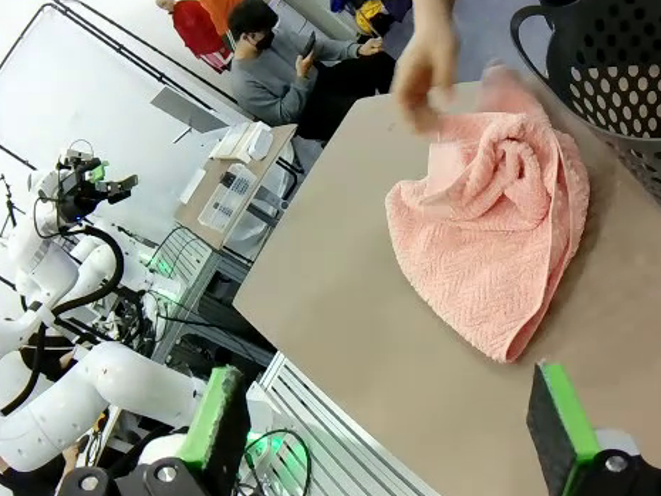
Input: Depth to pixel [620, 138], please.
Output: 31.0 cm.
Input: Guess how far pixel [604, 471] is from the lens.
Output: 8.5 cm.
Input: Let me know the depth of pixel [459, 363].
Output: 58.2 cm.
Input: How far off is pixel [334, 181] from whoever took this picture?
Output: 110.7 cm.
